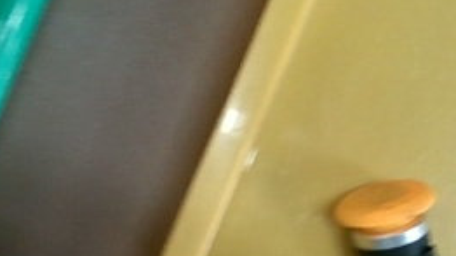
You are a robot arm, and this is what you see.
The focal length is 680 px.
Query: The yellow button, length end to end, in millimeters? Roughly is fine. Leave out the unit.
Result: 39
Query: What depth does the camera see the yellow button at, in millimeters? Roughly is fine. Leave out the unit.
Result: 257
